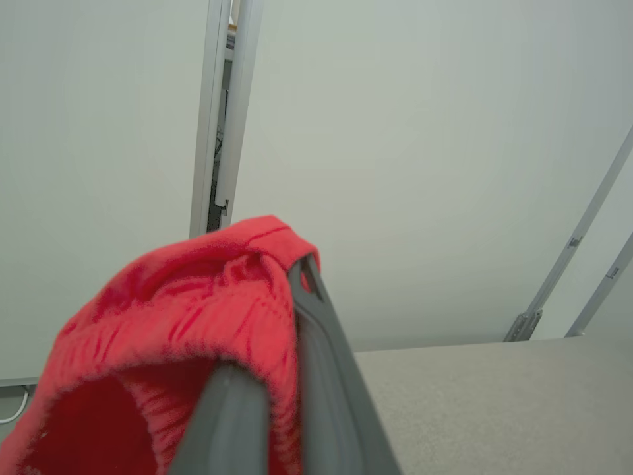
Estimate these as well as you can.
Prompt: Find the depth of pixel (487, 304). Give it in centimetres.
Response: approx. 106.6 centimetres

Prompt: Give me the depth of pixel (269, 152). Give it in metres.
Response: approx. 0.571 metres

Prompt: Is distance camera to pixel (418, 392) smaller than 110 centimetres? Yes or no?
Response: yes

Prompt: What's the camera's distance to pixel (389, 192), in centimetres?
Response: approx. 71.2 centimetres

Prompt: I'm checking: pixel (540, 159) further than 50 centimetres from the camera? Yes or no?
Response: yes

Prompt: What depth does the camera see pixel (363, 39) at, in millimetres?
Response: approx. 536 millimetres

